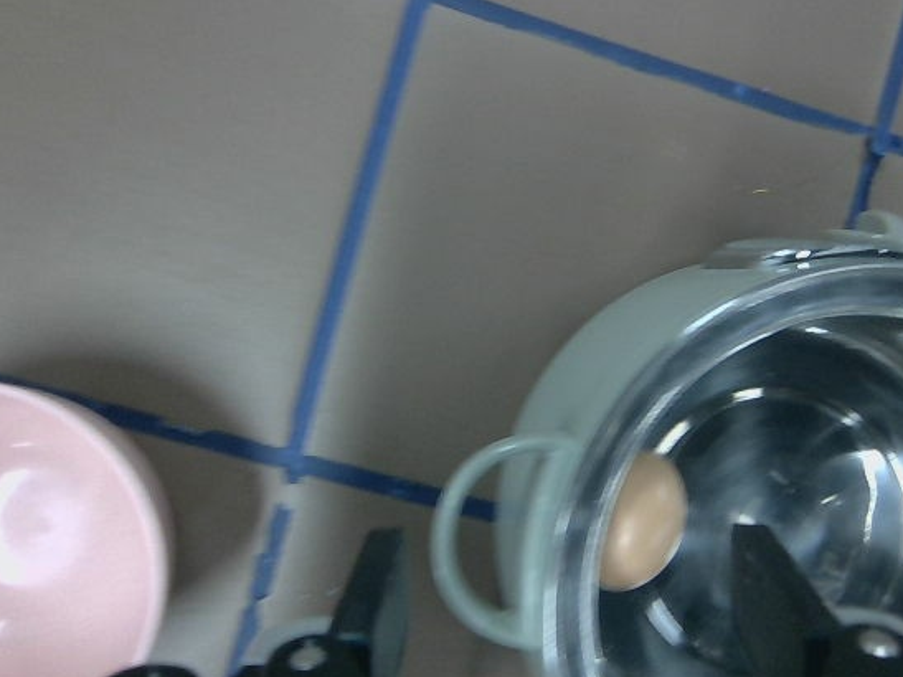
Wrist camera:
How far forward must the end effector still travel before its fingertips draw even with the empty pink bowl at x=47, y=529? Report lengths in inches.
Approximately 7.6 inches.
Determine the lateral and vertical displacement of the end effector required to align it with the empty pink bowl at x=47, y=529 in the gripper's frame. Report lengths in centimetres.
Move the gripper 22.9 centimetres left and 7.5 centimetres down.
